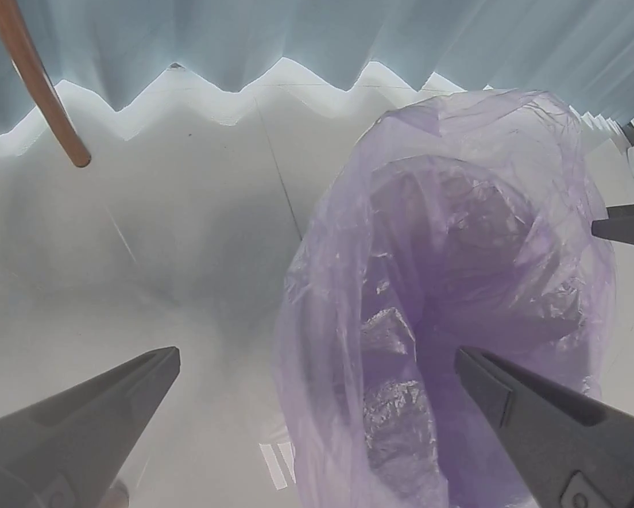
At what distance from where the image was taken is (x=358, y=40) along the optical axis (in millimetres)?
411

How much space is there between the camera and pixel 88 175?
1.140 feet

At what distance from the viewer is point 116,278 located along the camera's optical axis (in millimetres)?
321

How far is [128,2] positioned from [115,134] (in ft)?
0.653

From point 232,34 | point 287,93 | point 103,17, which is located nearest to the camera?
point 103,17

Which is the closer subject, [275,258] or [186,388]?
[186,388]

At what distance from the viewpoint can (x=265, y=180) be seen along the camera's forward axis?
429 millimetres

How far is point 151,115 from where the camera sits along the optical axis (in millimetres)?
409

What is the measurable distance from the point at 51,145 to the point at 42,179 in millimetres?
63

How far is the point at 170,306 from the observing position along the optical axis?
0.333m

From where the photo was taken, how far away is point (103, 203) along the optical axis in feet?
1.126

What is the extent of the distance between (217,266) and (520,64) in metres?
0.847

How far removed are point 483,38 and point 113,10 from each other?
2.278ft

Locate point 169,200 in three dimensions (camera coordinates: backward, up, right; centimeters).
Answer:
(-37.4, 6.9, -20.1)

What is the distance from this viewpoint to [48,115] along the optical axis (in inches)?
9.72

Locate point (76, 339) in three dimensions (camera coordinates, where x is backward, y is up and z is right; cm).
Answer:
(-28.4, -10.8, -27.4)

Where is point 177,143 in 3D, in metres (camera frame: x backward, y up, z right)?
(-0.406, 0.164, -0.214)

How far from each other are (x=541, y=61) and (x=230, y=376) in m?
0.977

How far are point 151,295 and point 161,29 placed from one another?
0.377m

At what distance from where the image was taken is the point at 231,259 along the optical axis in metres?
0.374

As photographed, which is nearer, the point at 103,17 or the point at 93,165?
the point at 103,17

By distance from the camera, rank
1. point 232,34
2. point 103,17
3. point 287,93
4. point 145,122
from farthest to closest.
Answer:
point 287,93 → point 145,122 → point 232,34 → point 103,17

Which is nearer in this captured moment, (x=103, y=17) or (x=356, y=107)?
(x=103, y=17)
